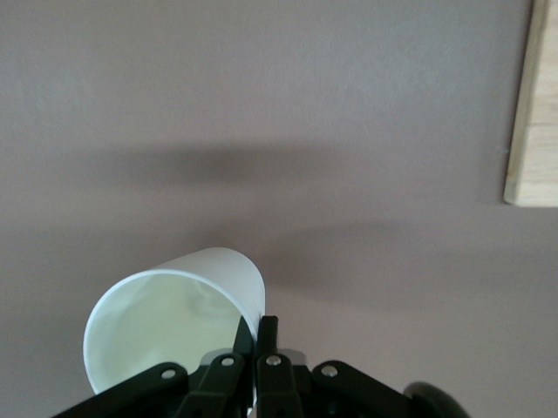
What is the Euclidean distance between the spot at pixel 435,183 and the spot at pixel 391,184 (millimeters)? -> 32
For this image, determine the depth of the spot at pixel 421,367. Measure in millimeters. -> 282
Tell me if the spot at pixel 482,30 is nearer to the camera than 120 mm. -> no
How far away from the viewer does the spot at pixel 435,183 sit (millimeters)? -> 243
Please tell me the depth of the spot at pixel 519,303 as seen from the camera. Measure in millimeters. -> 261
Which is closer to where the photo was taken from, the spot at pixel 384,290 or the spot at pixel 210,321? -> spot at pixel 210,321
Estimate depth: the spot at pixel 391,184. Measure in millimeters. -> 245
